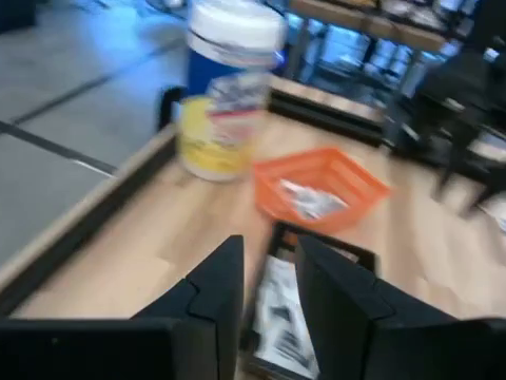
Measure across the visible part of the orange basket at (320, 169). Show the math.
Real size ≈ 16.5 cm
Opposite edges: (257, 206), (376, 178)
Size in pixels = √((376 - 257)² + (206 - 178)²) = 122 px
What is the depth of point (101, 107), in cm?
229.0
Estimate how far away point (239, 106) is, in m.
0.414
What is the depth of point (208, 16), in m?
0.368
